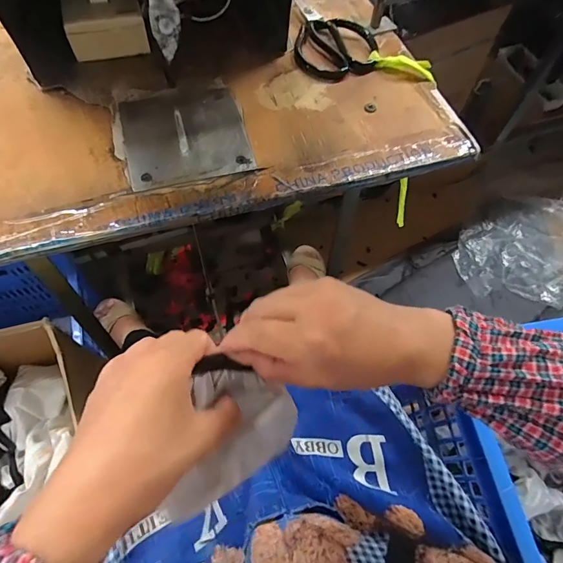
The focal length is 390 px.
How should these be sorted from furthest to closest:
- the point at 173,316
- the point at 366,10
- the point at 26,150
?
1. the point at 173,316
2. the point at 366,10
3. the point at 26,150

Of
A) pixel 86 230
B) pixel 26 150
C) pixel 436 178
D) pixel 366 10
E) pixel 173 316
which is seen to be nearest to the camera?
pixel 86 230

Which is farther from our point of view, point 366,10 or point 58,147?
point 366,10

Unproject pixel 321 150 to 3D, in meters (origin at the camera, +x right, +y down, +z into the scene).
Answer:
(0.044, -0.143, 0.425)

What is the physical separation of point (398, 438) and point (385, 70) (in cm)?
44.3

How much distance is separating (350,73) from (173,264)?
2.586 feet

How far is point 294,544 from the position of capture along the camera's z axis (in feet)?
1.16

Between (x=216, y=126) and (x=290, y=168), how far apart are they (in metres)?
0.10

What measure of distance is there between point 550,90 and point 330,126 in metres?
1.33

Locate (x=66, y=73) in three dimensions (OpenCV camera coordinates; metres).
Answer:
(-0.250, -0.242, 0.455)

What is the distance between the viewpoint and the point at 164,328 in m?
1.15

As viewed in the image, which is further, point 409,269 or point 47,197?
point 409,269

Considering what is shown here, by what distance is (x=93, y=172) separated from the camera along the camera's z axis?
0.39 metres

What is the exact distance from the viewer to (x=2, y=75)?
450 mm

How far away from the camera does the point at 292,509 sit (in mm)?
388

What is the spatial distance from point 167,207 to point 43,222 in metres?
0.11

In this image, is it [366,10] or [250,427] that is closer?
[250,427]

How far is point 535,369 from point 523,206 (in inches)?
52.78

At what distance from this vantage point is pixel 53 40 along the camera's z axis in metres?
0.48

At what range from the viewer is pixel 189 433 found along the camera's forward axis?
0.23 meters

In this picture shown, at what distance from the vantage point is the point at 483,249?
1.26 metres

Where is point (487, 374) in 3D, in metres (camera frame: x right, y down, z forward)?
(0.132, 0.059, 0.249)

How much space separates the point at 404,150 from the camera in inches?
16.97
